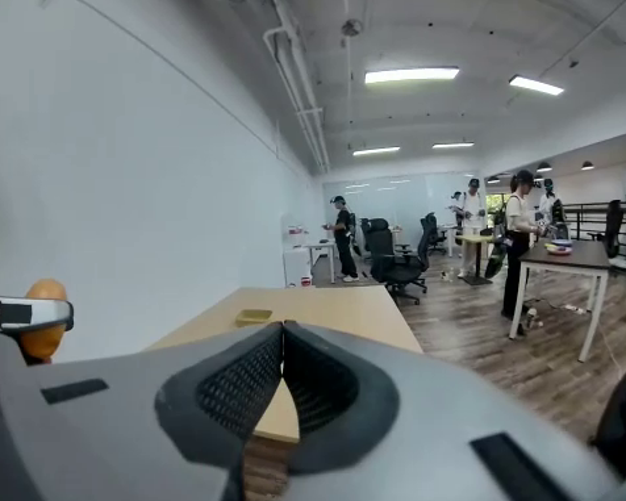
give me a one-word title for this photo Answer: workspace
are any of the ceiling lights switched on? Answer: yes, several of the ceiling lights are on.
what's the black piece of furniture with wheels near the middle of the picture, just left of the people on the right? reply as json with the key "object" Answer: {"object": "office chair"}
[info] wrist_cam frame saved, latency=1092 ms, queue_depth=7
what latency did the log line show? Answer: 1092 ms
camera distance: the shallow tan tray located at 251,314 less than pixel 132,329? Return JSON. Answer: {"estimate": false}
